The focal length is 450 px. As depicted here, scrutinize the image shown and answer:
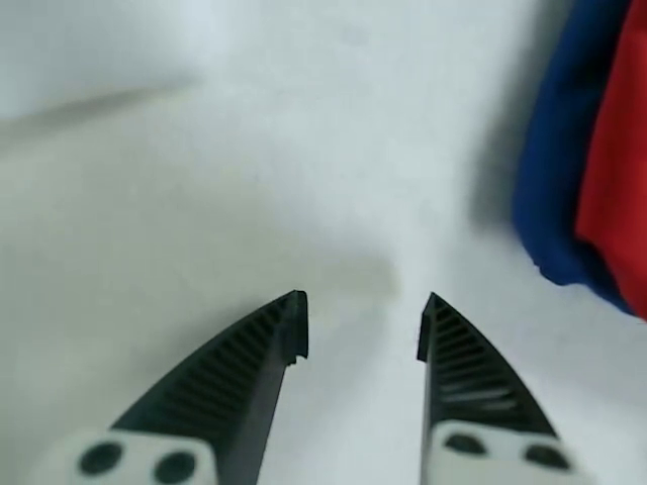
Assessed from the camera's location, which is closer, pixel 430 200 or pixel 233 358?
pixel 233 358

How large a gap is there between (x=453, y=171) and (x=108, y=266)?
104 millimetres

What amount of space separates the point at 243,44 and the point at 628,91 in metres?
0.102

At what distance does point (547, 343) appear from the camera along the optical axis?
0.469ft

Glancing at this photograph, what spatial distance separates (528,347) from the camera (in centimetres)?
14.2

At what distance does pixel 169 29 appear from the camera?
130mm

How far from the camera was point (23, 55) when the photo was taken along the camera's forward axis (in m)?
0.126

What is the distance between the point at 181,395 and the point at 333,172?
74 millimetres

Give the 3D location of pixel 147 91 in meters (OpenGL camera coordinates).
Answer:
(-0.053, 0.043, -0.130)

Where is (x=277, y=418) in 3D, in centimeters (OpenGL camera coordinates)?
(-1.6, -5.2, -13.4)

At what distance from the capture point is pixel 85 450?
0.241 feet

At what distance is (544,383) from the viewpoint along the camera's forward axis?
143mm

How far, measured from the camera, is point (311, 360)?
13.5 centimetres

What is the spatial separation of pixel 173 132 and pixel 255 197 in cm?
2.9

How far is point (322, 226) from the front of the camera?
0.135 metres

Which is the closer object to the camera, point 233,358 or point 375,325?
point 233,358

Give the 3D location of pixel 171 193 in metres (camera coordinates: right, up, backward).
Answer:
(-0.046, 0.014, -0.131)

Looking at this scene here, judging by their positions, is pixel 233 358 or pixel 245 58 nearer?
pixel 233 358

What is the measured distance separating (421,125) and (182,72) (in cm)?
7.1

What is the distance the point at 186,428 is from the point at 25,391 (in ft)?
0.244

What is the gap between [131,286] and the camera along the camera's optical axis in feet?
0.425
